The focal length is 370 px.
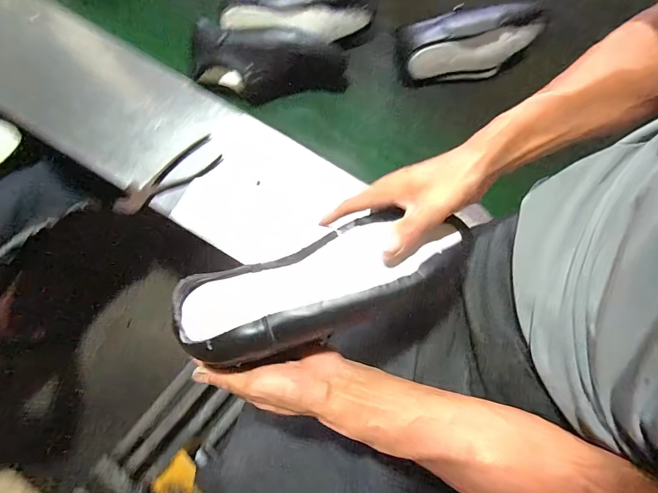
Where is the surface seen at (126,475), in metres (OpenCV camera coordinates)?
(-0.537, 0.608, 0.992)

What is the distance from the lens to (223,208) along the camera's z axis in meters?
0.614

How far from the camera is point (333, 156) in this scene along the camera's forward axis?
2.309 feet

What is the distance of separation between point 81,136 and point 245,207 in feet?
1.068

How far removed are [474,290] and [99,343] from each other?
1.180 m

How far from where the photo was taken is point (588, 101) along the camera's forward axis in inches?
12.75

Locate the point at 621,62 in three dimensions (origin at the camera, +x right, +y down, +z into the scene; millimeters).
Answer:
(252, -159, 320)

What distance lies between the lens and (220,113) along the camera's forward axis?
67.4 cm

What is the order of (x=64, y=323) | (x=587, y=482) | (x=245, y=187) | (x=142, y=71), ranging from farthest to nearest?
(x=64, y=323)
(x=142, y=71)
(x=245, y=187)
(x=587, y=482)

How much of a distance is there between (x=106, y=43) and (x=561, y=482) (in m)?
0.910

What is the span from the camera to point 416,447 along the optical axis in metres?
0.325

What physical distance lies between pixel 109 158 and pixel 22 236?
396mm

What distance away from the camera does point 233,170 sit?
0.637 meters

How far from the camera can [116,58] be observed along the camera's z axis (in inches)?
27.02

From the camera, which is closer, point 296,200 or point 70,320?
point 296,200

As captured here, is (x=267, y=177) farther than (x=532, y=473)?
Yes

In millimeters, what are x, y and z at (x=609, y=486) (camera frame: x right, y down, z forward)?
(218, 186, 287)

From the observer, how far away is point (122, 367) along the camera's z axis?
1.177 meters

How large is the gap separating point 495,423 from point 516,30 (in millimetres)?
661

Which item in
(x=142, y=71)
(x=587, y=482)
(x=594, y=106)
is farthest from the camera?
(x=142, y=71)

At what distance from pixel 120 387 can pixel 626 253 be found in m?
1.292

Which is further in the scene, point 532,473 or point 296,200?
point 296,200

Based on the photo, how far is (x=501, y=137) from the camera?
12.90 inches
